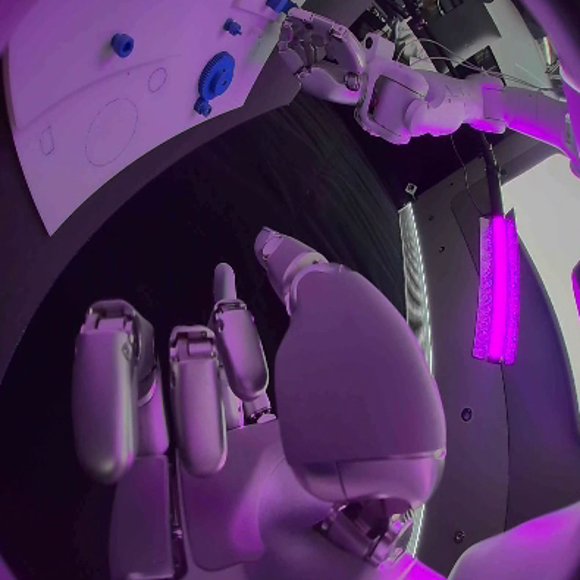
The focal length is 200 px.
**Question:** Which is farther out, the point at (379, 160) or the point at (351, 166)? Tell me briefly.
**Answer:** The point at (379, 160), by depth.

**Question:** Give me the depth of the point at (320, 171). Round it. Tell me briefly.
**Answer:** Somewhere near 1.4 m.

**Question:** ok so the point at (282, 122) and the point at (413, 187), which one is further away from the camera in this shot
Tell me briefly.
**Answer:** That would be the point at (413, 187).

**Question:** Is the point at (314, 134) at a shallower depth than the point at (275, 116)? (yes/no)
**Answer:** No

**Question:** Report the point-to-point distance between the point at (351, 166) and the point at (282, 122). Round it. Tell me briefly.
**Answer:** They're about 1.0 m apart.

